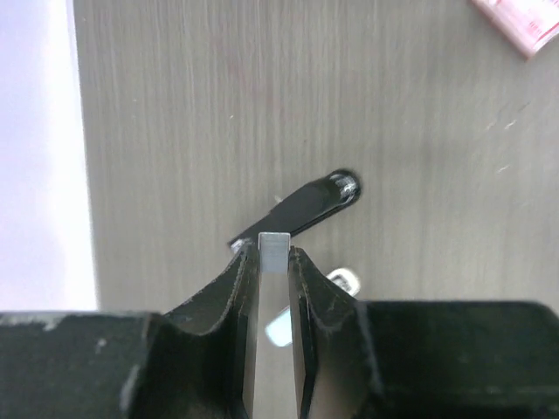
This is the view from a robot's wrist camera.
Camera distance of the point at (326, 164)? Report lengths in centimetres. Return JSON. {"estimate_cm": 33.8}
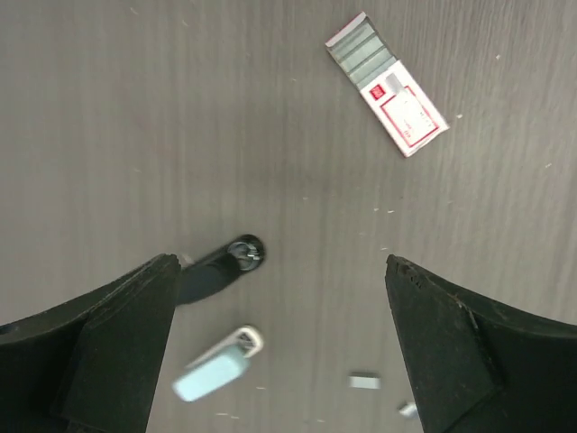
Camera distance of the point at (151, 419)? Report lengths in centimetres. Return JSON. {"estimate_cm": 44.2}
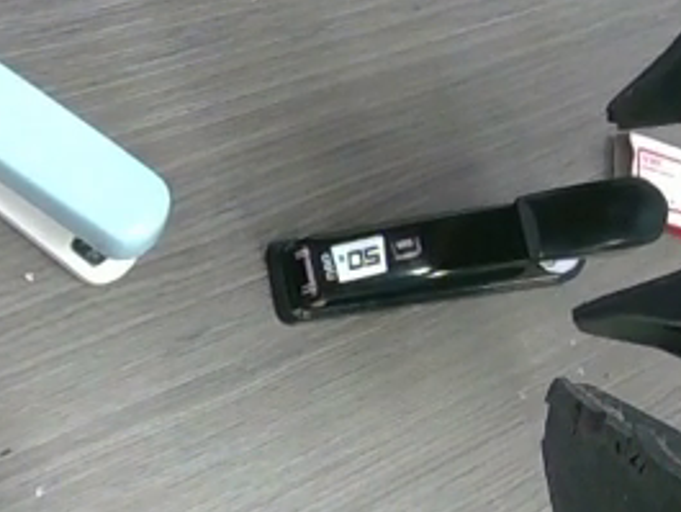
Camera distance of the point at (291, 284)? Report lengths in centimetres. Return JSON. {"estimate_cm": 37.1}
